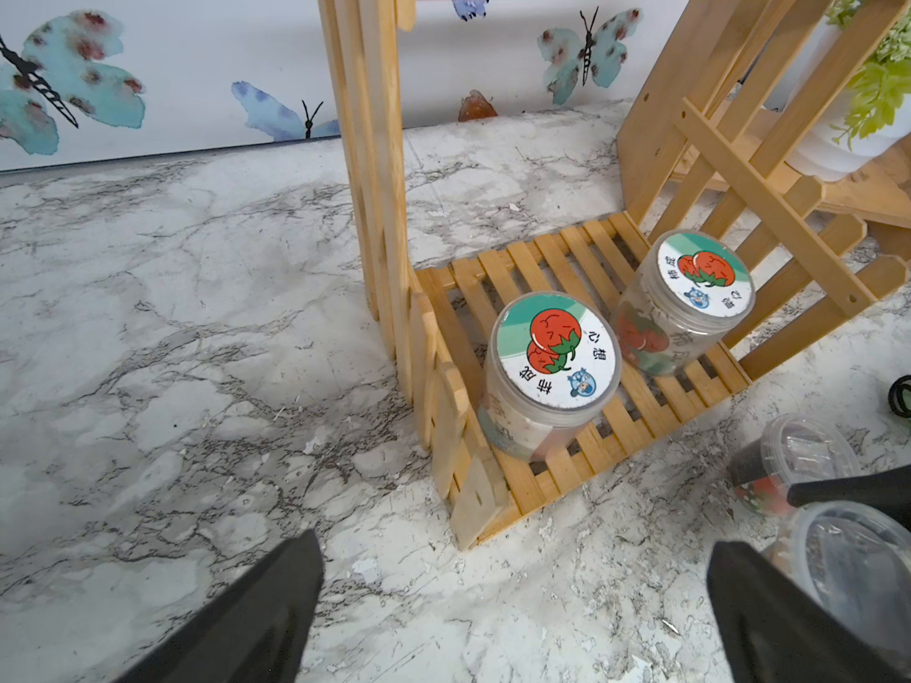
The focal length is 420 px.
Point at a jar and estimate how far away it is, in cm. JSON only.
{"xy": [551, 370], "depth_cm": 24.8}
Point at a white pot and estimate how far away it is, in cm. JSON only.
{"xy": [829, 159], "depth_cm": 43.8}
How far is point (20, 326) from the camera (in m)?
0.30
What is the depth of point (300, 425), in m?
0.31
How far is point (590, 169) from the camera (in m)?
0.52
